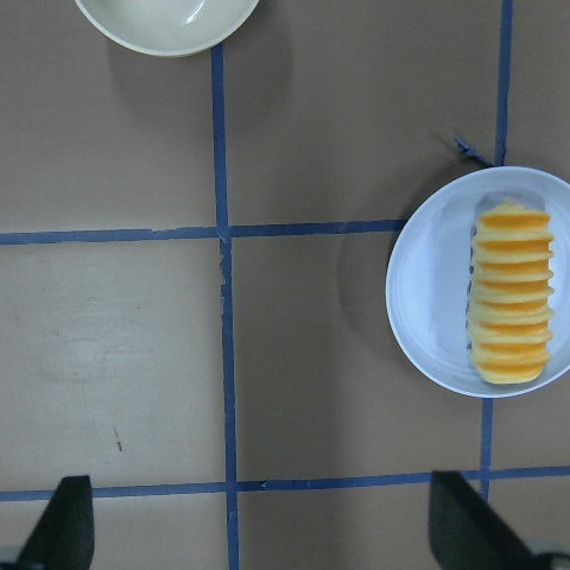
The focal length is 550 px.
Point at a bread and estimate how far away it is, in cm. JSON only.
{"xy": [511, 314], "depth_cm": 45.3}
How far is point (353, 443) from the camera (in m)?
0.515
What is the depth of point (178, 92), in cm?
46.5
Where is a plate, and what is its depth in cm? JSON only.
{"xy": [429, 266], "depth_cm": 49.0}
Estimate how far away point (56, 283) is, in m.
0.486
